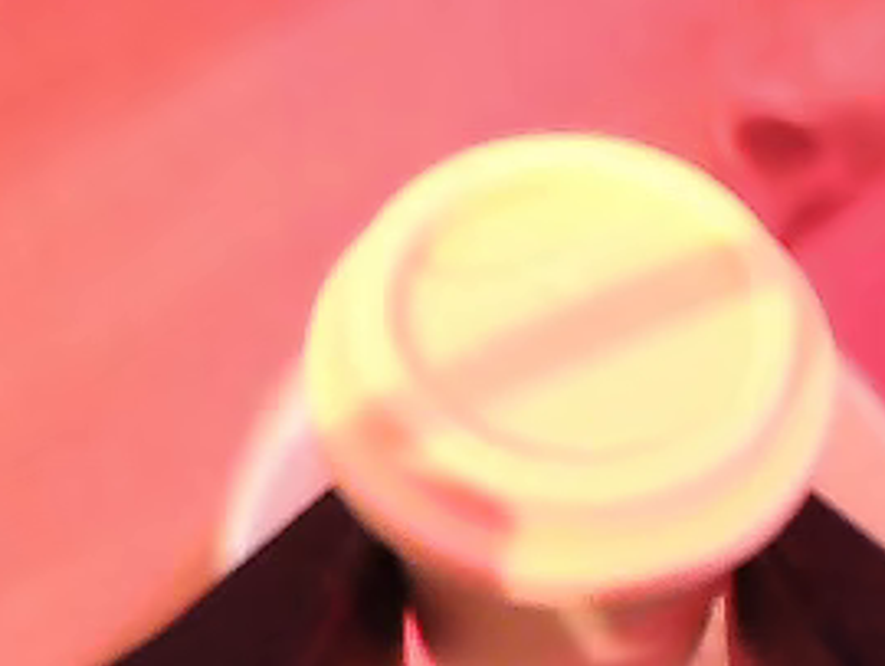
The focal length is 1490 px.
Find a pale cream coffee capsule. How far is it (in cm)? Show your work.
Pixel: (578, 378)
Edges: (375, 222), (727, 575)
Apparent span = √((727 − 375)² + (575 − 222)²) = 499 px
Physical span ≈ 3.3 cm
Distance from the camera = focal length × physical span ÷ apparent span = 1490 × 3.3 ÷ 499 = 9.9 cm
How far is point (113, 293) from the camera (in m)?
0.262
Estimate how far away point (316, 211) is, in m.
0.271
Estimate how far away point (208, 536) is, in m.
0.244
